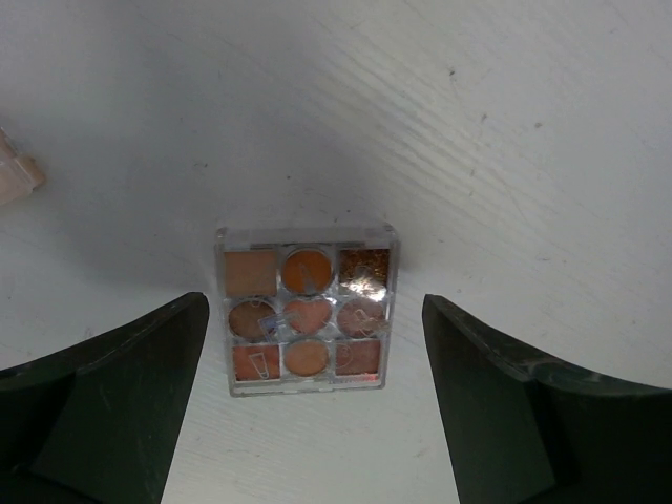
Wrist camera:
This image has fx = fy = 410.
**Question:** How far back from the lens is point [321, 391]? Tell me briefly.
**Answer:** It's 7.4 inches away.

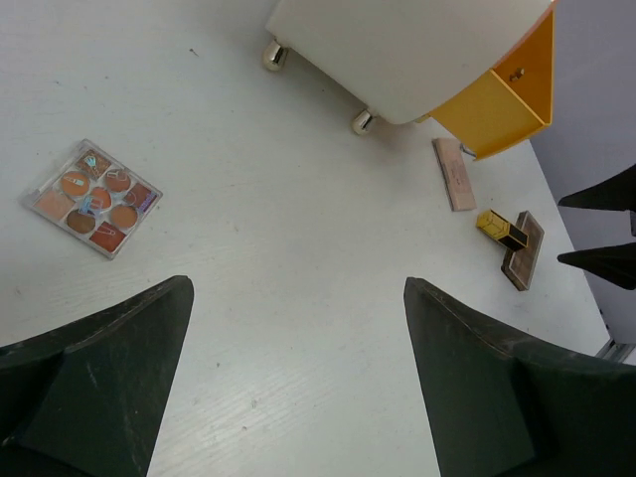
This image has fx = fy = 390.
**Question:** How far back from the lens is point [515, 426]? Tell me briefly.
**Answer:** It's 2.7 inches away.

